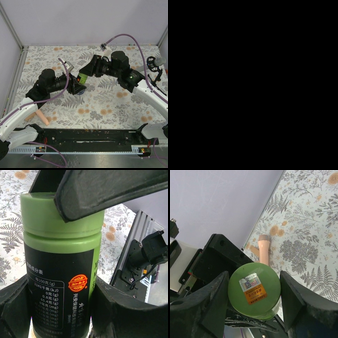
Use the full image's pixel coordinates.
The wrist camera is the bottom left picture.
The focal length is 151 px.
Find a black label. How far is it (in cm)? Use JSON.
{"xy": [61, 275], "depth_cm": 8.5}
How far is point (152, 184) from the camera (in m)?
0.07
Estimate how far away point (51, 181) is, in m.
0.11
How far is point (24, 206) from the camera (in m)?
0.08
